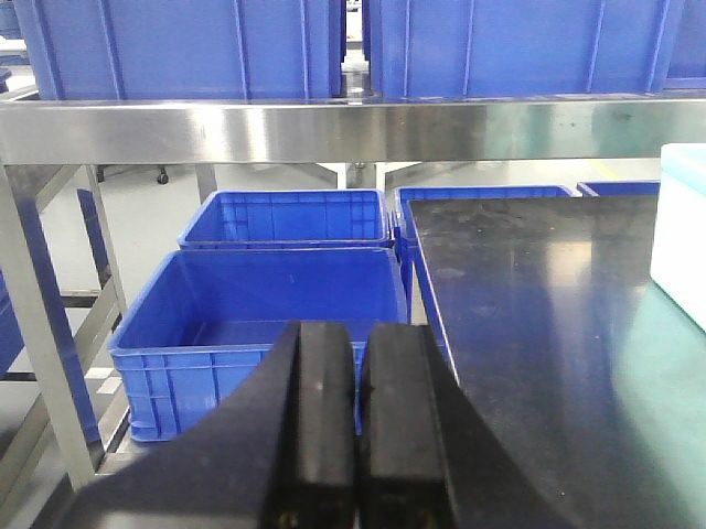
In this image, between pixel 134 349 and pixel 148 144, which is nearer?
pixel 148 144

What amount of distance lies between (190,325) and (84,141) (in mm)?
645

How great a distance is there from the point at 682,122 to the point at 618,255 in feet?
0.659

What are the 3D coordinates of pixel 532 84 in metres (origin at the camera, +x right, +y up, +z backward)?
(0.216, 0.177, -0.615)

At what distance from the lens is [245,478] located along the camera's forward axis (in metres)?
0.064

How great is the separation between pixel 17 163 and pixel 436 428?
2.032 ft

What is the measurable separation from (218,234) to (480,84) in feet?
2.773

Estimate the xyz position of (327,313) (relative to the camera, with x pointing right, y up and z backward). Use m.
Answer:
(-0.028, -0.153, -1.144)

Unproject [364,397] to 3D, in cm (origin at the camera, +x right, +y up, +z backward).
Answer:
(0.4, -2.8, -9.6)

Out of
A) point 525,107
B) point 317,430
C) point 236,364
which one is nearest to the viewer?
point 317,430

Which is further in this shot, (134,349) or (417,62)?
(134,349)

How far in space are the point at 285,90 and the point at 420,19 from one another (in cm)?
16.4

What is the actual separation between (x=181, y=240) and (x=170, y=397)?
349 millimetres

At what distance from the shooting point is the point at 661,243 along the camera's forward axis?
1.323ft

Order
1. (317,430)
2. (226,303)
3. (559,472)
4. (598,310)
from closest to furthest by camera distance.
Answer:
(317,430), (559,472), (598,310), (226,303)

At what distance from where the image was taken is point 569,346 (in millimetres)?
354

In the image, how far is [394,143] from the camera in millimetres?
571

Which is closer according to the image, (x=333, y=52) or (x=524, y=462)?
(x=524, y=462)

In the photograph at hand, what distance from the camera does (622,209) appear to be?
1.846 feet

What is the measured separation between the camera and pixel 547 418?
0.295 m

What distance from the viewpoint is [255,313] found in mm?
1159

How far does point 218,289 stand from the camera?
1.131 m

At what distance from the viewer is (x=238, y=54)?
58.0 centimetres
